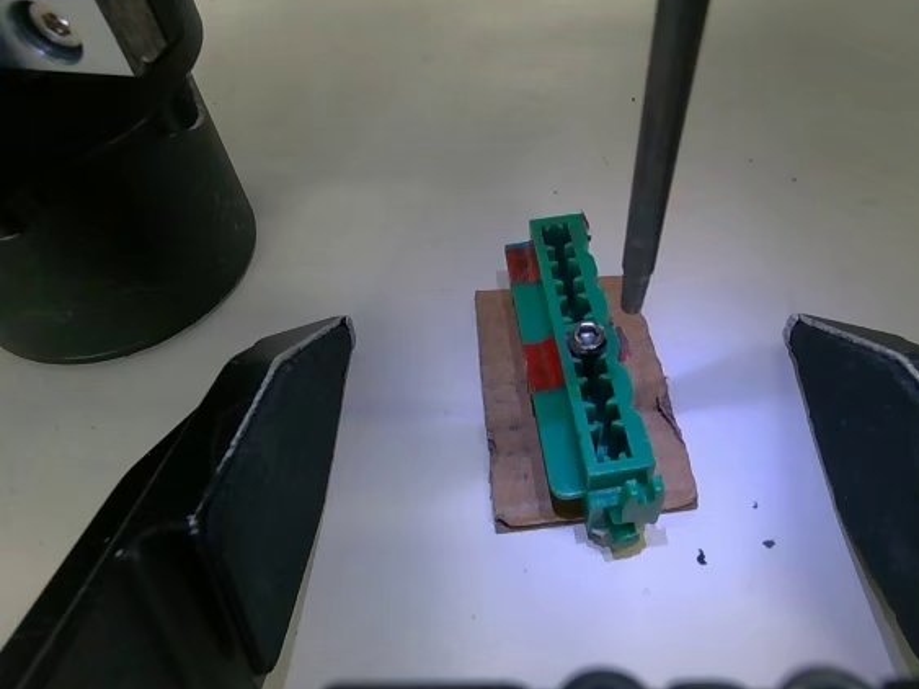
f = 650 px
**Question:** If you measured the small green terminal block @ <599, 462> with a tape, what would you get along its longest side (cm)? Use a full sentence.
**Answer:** The maximum extent of the small green terminal block @ <599, 462> is roughly 5.0cm.

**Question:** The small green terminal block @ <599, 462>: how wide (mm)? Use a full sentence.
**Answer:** For the small green terminal block @ <599, 462>, the width is 13mm.

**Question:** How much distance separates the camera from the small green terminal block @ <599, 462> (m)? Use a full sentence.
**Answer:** Along the camera's viewing axis, the small green terminal block @ <599, 462> is 0.080m out.

